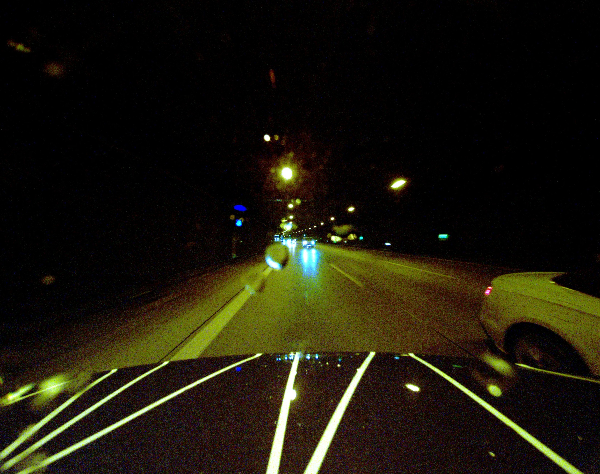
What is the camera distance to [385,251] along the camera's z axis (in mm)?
24103

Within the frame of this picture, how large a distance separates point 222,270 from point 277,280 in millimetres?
4755

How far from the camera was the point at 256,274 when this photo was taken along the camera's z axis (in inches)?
426

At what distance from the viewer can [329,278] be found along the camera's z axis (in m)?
9.20

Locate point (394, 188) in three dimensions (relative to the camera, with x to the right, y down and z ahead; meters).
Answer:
(6.27, -3.23, 14.69)

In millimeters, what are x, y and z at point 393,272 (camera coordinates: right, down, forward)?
(4207, 1607, 9837)

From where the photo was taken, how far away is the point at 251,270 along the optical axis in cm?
1238

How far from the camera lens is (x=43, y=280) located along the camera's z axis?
14.6 feet

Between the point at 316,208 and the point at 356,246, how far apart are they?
14498mm

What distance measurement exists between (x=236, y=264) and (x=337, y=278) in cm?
861

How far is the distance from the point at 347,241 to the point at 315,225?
1309 cm

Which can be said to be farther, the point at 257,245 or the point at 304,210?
the point at 257,245

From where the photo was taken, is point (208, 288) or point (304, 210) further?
point (304, 210)

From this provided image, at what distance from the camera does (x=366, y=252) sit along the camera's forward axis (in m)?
23.8

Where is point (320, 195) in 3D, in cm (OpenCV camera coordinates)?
(160, -323, 1727)

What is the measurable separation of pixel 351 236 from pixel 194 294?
37.8 meters

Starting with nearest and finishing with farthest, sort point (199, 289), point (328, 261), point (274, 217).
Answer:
point (199, 289) → point (328, 261) → point (274, 217)

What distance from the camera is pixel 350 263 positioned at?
46.0ft

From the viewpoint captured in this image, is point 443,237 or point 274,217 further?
point 274,217

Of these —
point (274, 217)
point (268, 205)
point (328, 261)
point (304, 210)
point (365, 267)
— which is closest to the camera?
point (365, 267)

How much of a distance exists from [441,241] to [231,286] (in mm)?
15653

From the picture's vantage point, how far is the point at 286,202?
20.7m

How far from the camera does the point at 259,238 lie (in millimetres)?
31290
